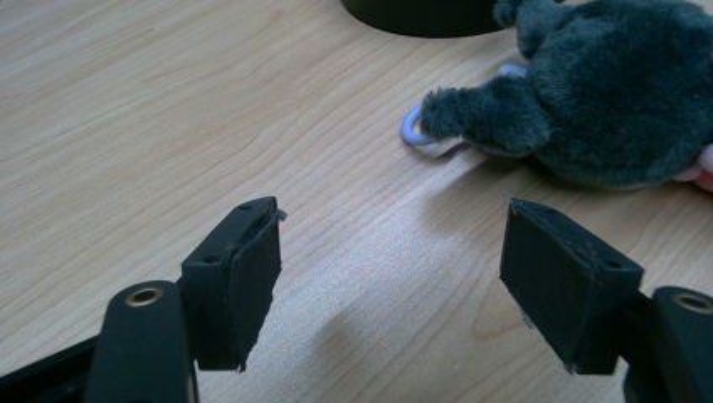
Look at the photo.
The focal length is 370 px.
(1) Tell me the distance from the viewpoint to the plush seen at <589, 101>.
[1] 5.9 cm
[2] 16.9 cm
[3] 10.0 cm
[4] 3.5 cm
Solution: [3] 10.0 cm
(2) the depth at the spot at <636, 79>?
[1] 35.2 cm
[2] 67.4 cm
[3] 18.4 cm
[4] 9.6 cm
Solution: [4] 9.6 cm
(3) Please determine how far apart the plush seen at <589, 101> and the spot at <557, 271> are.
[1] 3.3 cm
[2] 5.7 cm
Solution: [2] 5.7 cm
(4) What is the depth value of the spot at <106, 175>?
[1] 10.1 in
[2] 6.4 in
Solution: [2] 6.4 in
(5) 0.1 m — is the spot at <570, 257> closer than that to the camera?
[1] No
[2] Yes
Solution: [2] Yes
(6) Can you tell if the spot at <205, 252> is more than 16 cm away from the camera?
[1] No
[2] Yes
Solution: [1] No
